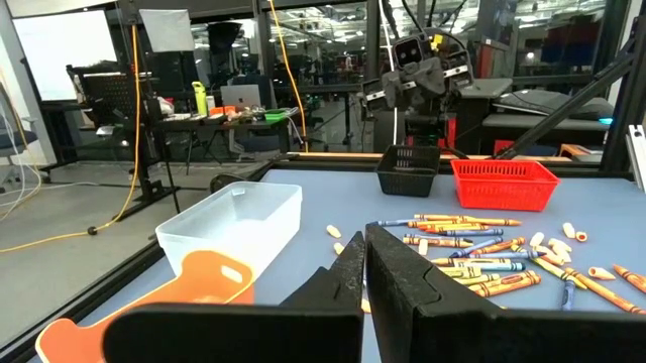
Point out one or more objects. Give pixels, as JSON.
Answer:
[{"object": "small dark basket", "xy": [406, 169]}]

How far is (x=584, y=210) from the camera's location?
20.42 inches

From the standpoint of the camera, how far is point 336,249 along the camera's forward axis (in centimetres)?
44.6

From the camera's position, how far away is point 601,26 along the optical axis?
276.1 centimetres

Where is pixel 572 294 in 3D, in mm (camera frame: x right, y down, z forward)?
(256, 115, 336)

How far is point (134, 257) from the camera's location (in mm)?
426

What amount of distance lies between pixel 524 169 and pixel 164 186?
3236mm

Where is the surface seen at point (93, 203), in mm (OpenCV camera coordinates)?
(-2140, 172, 2982)

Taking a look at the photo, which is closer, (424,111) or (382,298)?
(382,298)

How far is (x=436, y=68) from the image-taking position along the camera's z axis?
20.30 inches

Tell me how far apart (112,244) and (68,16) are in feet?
8.79

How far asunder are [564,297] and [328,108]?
132.90 inches

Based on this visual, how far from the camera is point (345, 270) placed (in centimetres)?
7.3

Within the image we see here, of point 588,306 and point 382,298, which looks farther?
point 588,306

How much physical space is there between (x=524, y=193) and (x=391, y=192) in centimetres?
21.9

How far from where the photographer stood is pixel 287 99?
128.77 inches

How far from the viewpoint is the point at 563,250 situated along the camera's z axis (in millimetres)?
410

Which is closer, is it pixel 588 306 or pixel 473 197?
pixel 588 306
